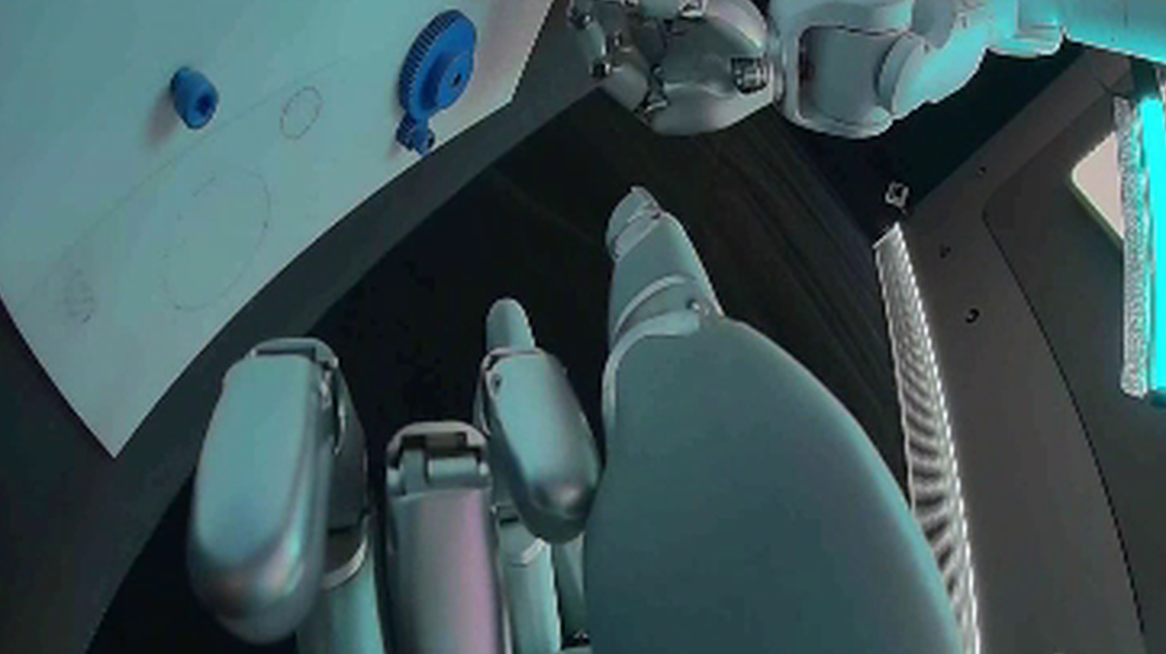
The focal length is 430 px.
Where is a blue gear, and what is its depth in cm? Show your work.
Location: (433, 75)
Edge pixels: (399, 144), (463, 17)
Apparent size = √((463 − 399)² + (144 − 17)²) = 142 px
Real size ≈ 7.9 cm
Depth = focal length × real size ÷ apparent size = 430 × 7.9 ÷ 142 = 23.9 cm
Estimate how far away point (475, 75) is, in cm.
29.6
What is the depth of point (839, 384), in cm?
154.5
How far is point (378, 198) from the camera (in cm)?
28.4
